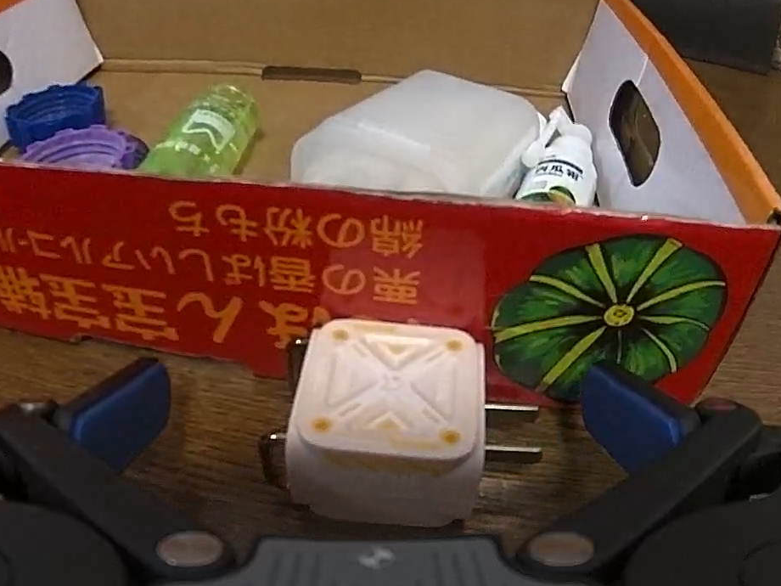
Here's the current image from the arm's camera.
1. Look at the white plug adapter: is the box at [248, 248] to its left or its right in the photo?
left
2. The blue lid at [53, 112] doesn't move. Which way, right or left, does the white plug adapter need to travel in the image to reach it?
left
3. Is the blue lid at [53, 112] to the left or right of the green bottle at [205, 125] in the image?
left
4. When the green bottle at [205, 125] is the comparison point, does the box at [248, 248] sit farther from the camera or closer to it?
closer
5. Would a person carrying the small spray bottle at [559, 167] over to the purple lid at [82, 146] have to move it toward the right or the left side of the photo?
left
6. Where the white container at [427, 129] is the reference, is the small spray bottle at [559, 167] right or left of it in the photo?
right
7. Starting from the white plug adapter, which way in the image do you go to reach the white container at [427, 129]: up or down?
up
